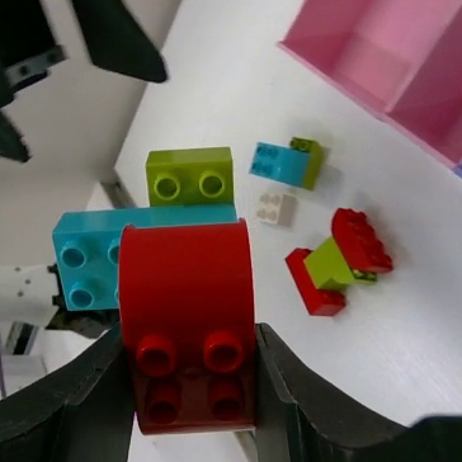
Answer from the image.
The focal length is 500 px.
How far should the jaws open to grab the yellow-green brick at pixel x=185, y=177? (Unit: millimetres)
Around 30 millimetres across.
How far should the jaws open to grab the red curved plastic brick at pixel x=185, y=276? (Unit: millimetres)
Around 32 millimetres across.
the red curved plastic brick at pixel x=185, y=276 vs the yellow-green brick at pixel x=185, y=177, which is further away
The yellow-green brick lies farther out.
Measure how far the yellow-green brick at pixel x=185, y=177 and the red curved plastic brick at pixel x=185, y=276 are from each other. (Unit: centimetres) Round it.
~7 centimetres
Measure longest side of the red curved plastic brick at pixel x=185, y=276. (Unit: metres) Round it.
Somewhere around 0.06 metres.
